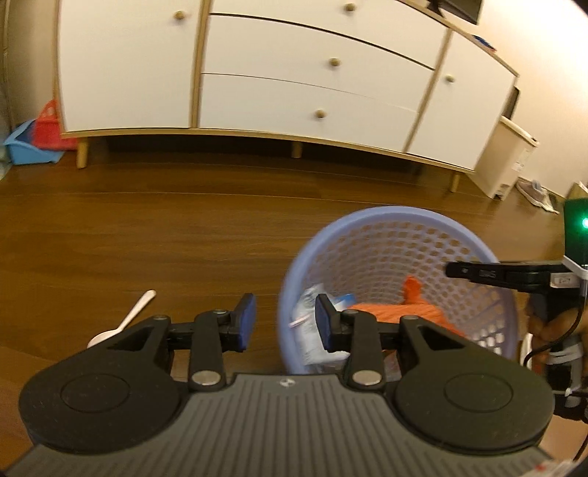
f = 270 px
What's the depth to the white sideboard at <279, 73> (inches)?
Approximately 22.1in.

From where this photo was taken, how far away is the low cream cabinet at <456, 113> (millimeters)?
Approximately 684mm.

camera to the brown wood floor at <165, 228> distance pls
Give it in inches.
Approximately 20.7in.

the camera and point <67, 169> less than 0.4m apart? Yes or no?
No.

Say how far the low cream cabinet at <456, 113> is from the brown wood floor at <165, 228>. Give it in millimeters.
Approximately 886mm.

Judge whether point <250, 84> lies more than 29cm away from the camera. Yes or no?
Yes.

